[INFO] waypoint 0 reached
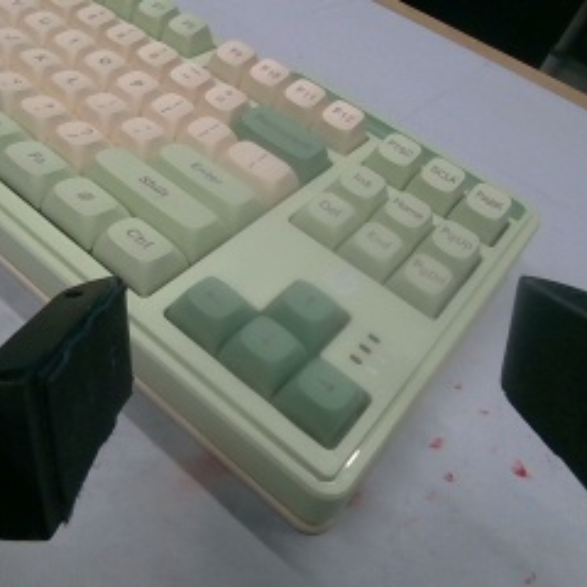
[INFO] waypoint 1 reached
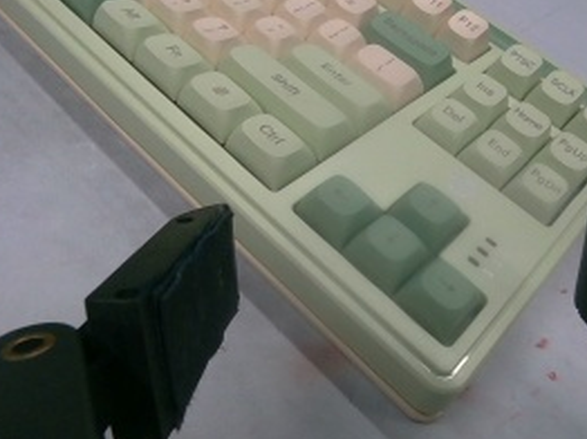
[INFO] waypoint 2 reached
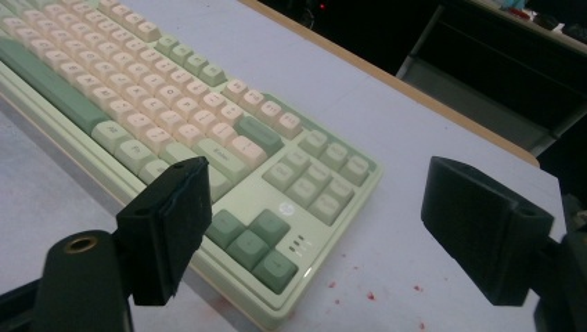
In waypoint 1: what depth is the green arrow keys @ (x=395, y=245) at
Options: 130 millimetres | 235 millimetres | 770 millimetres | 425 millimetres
130 millimetres

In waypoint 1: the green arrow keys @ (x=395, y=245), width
16 millimetres.

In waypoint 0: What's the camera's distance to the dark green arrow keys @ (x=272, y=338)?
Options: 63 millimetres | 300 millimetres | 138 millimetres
138 millimetres

